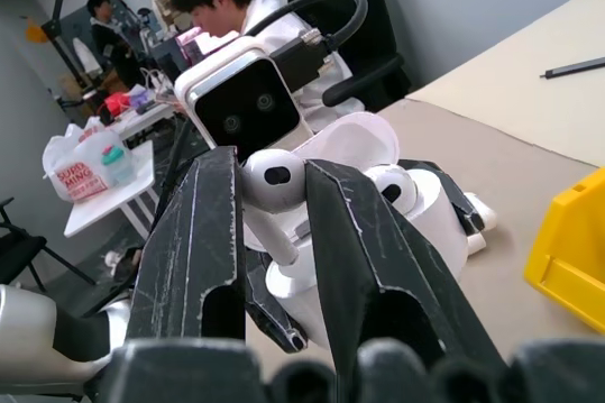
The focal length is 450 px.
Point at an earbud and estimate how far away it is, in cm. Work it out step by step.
Pixel: (274, 174)
Edge pixels: (273, 149), (273, 212)
Size in the image = 212 − 149 = 63 px
Real size ≈ 1.5 cm
Distance from the camera = focal length × real size ÷ size in the image = 450 × 1.5 ÷ 63 = 10.7 cm
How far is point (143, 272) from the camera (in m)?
0.063
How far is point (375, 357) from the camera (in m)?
0.050
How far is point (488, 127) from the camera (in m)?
0.526
